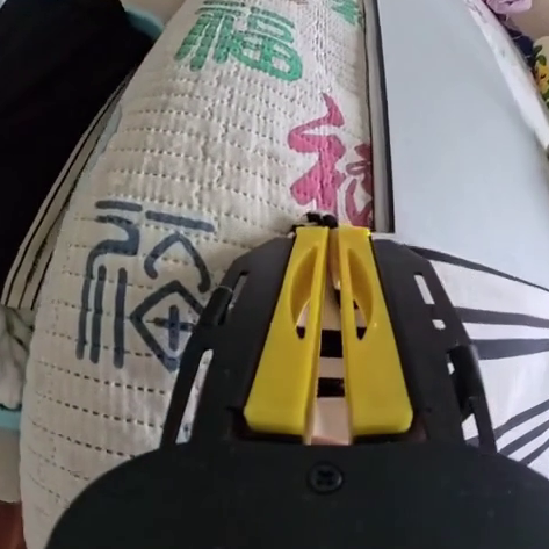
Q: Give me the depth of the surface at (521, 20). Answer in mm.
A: 1531
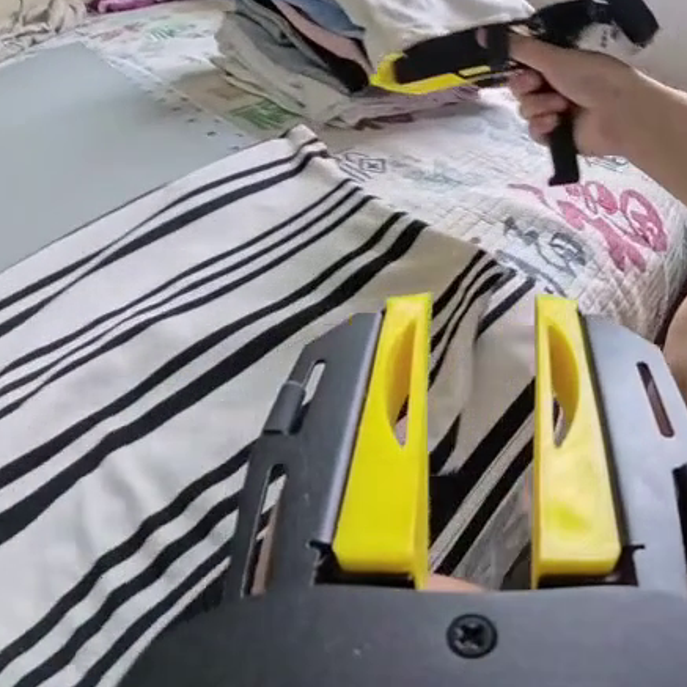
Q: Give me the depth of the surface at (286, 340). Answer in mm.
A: 356
